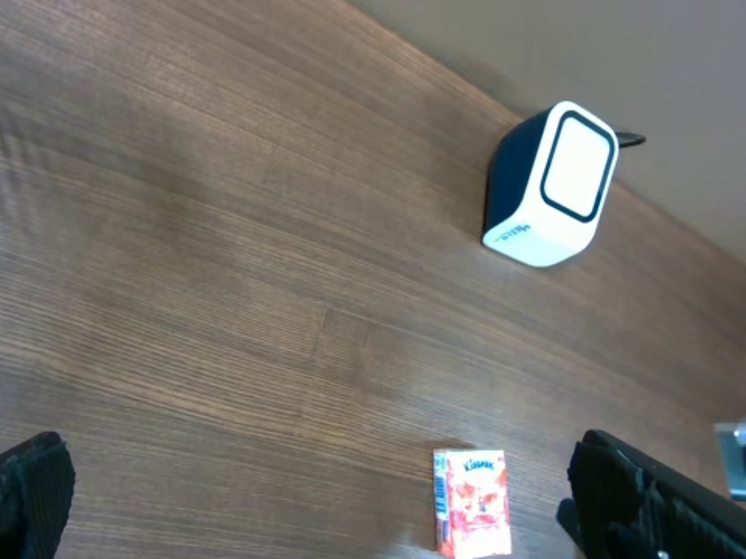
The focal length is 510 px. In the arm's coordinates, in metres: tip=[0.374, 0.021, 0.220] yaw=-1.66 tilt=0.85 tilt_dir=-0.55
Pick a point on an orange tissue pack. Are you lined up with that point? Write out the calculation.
Orange tissue pack: pixel (470, 471)
Going straight down, the gripper lands at: (143, 434)
Error right in the picture ≈ 0.237 m
Error up in the picture ≈ -0.027 m
Picture right, in the arm's axes = (cos(yaw), sin(yaw)) = (cos(-1.66), sin(-1.66)) = (-0.089, -0.996)
Picture up, in the arm's axes = (-sin(yaw), cos(yaw)) = (0.996, -0.089)
Move = error right × picture right + error up × picture up = 0.237 × (-0.089, -0.996) + (-0.027) × (0.996, -0.089) = (-0.048, -0.234) m
Target = tip + move = (0.374, 0.021) + (-0.048, -0.234) = (0.326, -0.213) m
Distance to move = √((-0.048)² + (-0.234)²) = 0.239 m
Lined up (within 0.02 m)? 0.239 ≥ 0.02, so no
